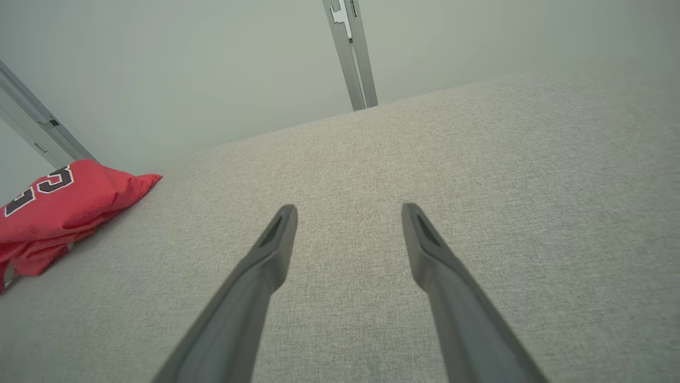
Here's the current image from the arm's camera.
How far apart are the surface at <152, 368> and the surface at <615, 206> in real space, point to point?
Best guess: 40.1 centimetres.
Give me the range from the camera to the surface at <227, 53>.
Its depth is about 69.8 centimetres.
distance the surface at <121, 135> and the surface at <104, 283>
approx 79.9 centimetres
How do the surface at <104, 283> and the surface at <615, 206> compare, which is closer to the camera?
Looks like the surface at <615, 206>.
